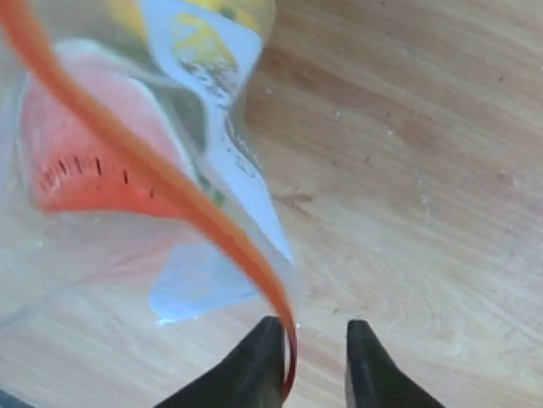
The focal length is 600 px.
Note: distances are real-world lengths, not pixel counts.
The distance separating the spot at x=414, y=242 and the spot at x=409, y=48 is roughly 9.9 cm.
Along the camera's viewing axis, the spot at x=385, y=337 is 32.4 cm out.
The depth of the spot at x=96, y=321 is 37.8 cm.
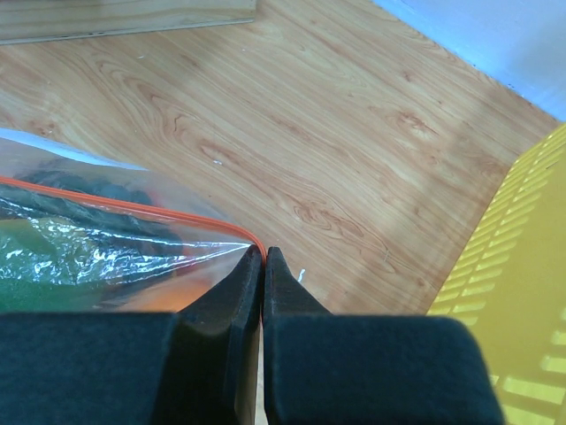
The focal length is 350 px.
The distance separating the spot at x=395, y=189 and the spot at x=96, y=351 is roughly 40.6 cm.
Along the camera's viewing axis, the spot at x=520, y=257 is 25.8 cm out.
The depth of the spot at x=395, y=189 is 40.6 cm.
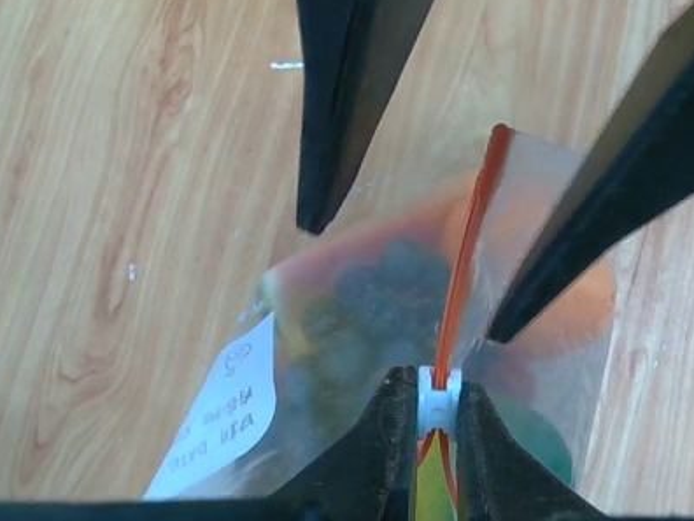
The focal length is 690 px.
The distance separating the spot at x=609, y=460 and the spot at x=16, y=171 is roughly 38.7 cm.
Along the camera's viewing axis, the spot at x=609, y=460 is 34.5 cm out.
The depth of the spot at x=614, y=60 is 39.1 cm.
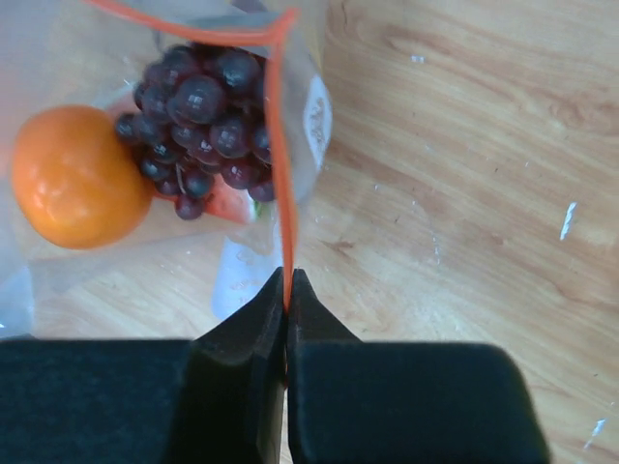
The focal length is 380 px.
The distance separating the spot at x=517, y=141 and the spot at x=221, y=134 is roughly 20.6 cm.
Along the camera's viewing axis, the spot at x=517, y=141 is 26.1 cm out.
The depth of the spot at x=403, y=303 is 27.6 cm.
